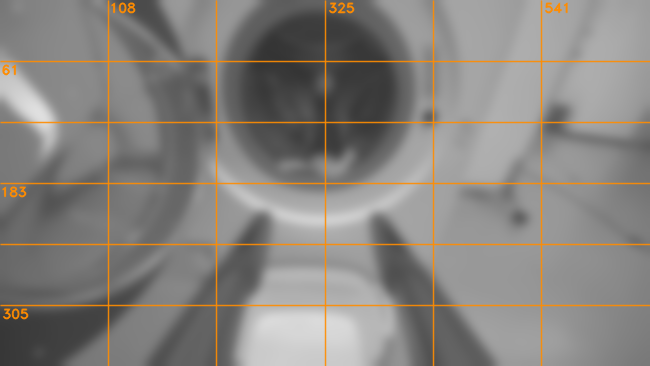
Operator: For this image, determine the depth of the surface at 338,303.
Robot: ~0.58 m
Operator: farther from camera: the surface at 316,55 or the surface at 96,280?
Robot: the surface at 316,55
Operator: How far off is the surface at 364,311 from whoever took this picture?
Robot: ~0.54 m
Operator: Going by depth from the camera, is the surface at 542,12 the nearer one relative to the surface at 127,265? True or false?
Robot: false
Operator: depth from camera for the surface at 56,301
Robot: ~0.16 m
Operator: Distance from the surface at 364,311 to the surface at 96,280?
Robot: ~0.47 m
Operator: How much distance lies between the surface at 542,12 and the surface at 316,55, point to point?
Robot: ~0.79 m
